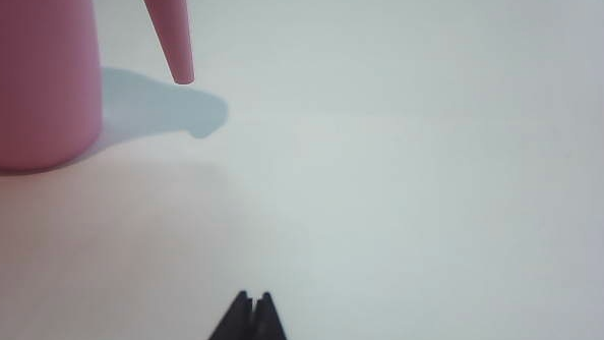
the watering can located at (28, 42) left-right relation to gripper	left
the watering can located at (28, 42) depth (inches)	10
